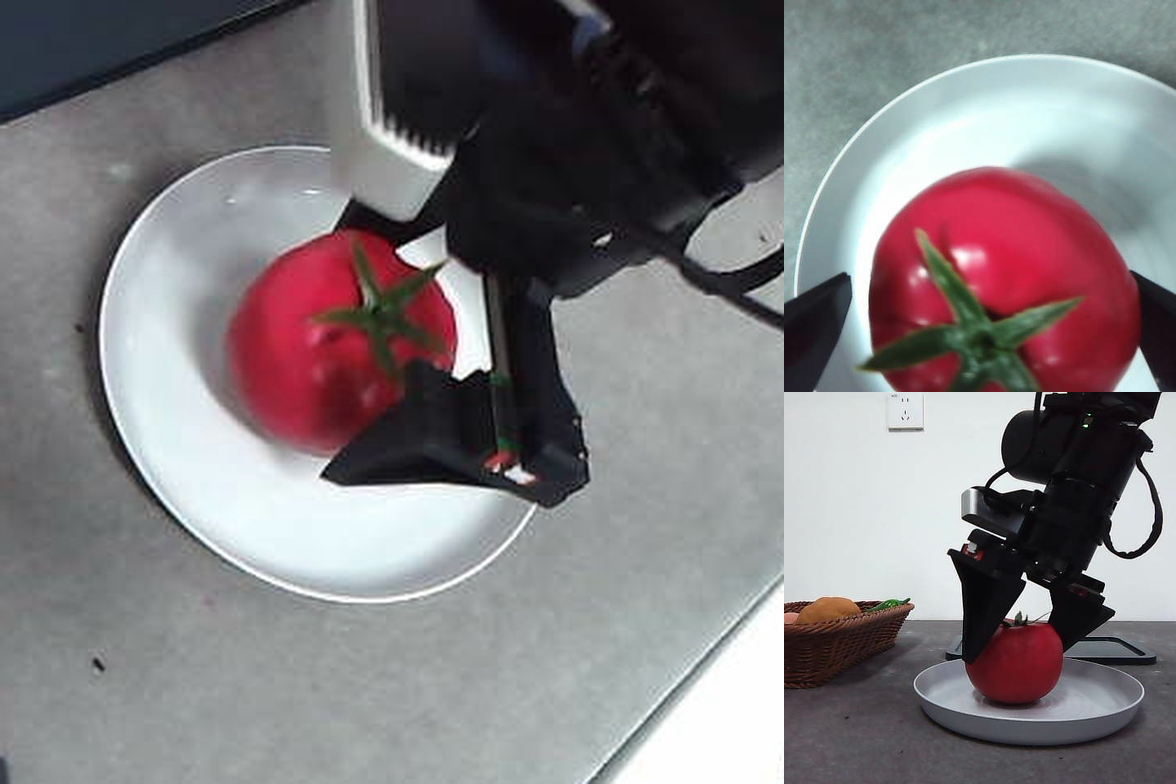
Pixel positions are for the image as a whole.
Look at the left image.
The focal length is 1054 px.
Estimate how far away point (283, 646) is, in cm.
38.7
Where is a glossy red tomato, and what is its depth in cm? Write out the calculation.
Pixel: (328, 345)
Endpoints: (241, 402), (422, 271)
Size in pixels = √((422 - 241)² + (402 - 271)²) = 223 px
Actual size ≈ 8.1 cm
Distance from the camera = focal length × actual size / size in pixels = 1054 × 8.1 / 223 = 38.3 cm
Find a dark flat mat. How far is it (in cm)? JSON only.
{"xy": [35, 30], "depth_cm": 40.8}
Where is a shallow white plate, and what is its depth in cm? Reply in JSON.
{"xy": [203, 473], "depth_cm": 38.8}
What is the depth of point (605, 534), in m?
0.46
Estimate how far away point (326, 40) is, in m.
0.47
